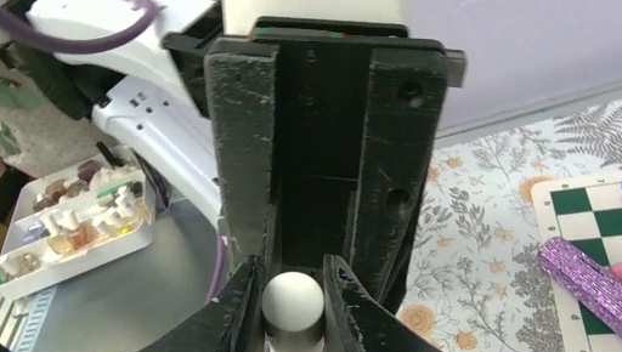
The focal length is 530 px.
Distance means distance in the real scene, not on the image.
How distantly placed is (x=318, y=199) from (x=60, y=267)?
72.2 centimetres

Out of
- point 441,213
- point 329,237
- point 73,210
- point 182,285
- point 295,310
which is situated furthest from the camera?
point 73,210

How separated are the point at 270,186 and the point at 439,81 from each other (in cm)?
5.9

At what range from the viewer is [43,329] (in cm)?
74.3

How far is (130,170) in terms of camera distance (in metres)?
0.913

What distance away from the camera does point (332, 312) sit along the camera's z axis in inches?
4.07

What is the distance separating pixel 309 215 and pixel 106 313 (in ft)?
2.063

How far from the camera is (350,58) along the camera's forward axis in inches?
6.30

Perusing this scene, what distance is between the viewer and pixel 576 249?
517 mm

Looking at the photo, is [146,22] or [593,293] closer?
[146,22]

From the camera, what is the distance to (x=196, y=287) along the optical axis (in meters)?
0.700

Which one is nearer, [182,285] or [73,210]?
[182,285]

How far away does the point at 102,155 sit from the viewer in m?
0.958

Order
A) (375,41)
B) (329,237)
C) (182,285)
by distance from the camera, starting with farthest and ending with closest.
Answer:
(182,285), (329,237), (375,41)

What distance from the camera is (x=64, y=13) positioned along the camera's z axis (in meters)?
0.381

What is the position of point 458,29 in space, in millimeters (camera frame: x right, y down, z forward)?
(197, -196, 719)

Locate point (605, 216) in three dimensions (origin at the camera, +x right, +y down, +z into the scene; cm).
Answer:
(31.5, 4.4, 56.7)

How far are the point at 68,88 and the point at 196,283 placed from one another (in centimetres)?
33.7

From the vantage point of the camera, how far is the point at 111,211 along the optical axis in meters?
0.782

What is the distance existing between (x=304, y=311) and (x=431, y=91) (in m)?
0.070

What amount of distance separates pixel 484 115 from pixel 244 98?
27.17 inches

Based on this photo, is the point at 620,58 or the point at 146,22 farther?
the point at 620,58

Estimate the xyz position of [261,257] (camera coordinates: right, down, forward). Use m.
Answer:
(-0.014, 0.023, 0.143)
